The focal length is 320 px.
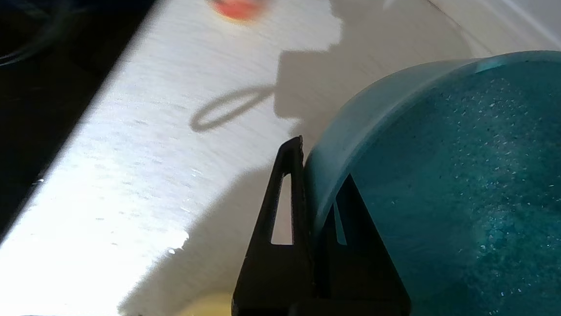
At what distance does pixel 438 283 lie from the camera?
0.16 metres

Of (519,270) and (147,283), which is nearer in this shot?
(519,270)

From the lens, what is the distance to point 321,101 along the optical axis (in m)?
0.34

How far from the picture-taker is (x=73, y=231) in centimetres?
30.9

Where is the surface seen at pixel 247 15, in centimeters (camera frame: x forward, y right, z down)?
(32.6, -3.3, -14.5)

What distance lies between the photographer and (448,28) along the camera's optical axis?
1.171 feet

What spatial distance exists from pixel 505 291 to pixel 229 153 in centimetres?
24.8

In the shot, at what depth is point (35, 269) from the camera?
305 millimetres

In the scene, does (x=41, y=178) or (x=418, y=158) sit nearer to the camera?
(x=418, y=158)

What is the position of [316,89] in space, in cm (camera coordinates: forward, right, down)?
(33.8, 3.7, -7.2)

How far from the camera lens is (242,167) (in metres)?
0.33

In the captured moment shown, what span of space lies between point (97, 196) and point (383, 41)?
1.110 ft

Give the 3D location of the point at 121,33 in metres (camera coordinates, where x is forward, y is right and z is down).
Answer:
(0.310, -0.157, -0.122)

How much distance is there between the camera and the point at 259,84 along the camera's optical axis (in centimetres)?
33.0

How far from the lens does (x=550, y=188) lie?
146 mm

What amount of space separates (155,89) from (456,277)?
29.5 cm

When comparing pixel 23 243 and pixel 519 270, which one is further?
pixel 23 243

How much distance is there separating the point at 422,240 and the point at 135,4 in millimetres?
326

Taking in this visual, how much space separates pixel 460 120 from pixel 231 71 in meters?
0.24

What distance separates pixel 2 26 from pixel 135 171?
18.1cm

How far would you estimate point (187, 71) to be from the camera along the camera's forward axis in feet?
1.05
